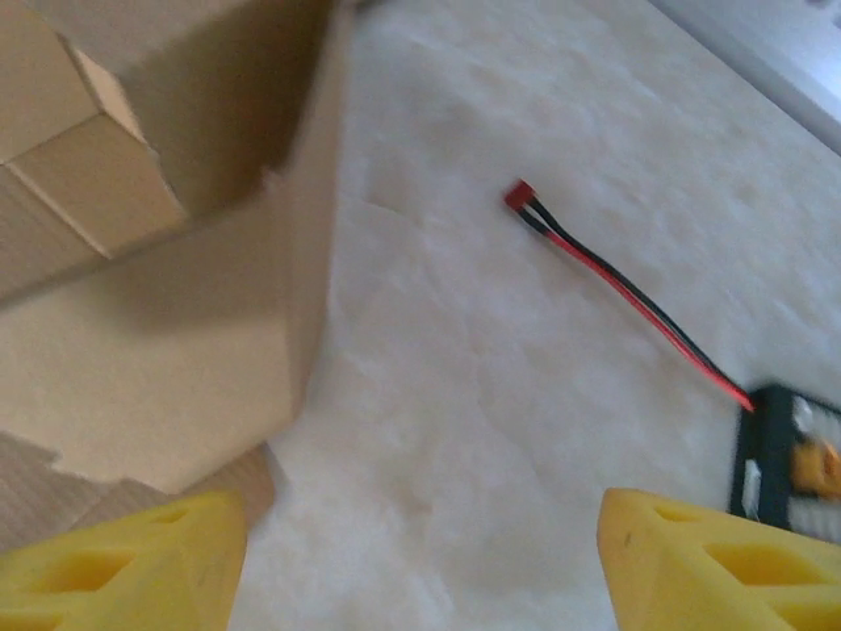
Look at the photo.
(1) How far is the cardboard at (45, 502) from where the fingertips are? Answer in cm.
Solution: About 16.3 centimeters straight-line.
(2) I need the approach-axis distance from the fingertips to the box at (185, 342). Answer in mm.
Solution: Roughly 10 millimeters ahead of the tips.
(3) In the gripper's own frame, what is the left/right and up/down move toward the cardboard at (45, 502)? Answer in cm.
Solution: Move the gripper 13.3 centimeters to the left and 6.4 centimeters down.
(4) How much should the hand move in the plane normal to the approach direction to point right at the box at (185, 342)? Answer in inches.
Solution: The alignment correction needed for the box at (185, 342) in the tool frame is 1.6 inches to the left and 1.2 inches up.
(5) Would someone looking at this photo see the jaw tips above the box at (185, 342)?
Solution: No.
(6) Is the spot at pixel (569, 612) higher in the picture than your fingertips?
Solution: No.
